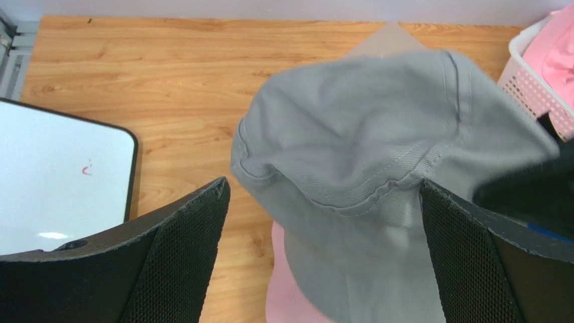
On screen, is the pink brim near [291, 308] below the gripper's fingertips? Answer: yes
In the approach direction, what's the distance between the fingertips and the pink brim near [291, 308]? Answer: 2.4 cm
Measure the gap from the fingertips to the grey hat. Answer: 4.2 cm
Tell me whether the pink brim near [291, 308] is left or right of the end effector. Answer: left
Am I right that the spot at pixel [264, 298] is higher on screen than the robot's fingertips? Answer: no
